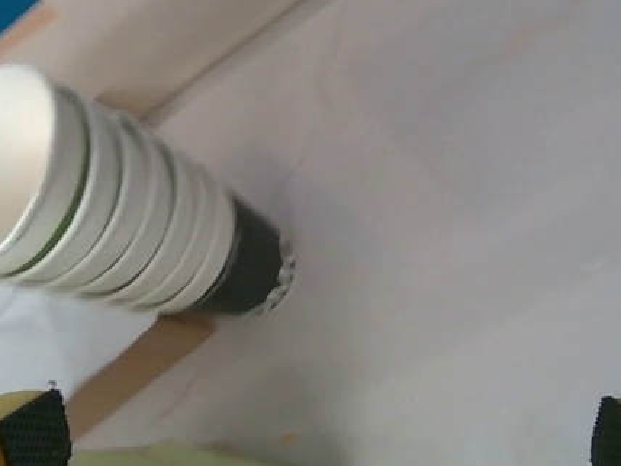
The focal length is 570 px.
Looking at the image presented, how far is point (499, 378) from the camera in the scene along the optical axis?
0.308 m

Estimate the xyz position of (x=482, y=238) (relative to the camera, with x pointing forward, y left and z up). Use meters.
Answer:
(0.333, -0.101, -0.003)

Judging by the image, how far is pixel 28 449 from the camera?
85 mm

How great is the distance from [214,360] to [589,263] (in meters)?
0.248

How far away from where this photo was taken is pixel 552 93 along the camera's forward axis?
33.6cm

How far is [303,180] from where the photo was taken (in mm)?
404

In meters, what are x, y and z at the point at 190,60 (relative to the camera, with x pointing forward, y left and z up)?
(0.487, 0.103, 0.148)

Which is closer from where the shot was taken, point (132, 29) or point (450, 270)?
point (450, 270)

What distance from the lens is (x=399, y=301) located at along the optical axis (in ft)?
1.137

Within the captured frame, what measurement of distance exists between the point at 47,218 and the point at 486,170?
0.803 ft

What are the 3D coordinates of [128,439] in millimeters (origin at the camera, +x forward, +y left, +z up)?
(415, 131, -148)

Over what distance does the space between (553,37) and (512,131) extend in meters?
0.066

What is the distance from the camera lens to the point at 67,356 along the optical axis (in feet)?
1.314

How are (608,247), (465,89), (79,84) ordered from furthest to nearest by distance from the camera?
(79,84)
(465,89)
(608,247)

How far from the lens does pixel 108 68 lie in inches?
18.30

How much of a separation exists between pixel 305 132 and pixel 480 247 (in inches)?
6.12

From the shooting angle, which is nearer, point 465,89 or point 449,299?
point 449,299

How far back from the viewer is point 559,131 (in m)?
0.328

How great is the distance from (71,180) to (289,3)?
31.5 cm

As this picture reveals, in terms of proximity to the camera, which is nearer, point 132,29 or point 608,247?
point 608,247

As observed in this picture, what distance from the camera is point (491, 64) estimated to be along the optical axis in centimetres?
36.0

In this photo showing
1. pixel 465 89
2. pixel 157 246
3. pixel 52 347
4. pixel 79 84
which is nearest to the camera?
pixel 157 246

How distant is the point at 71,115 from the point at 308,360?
0.696 ft
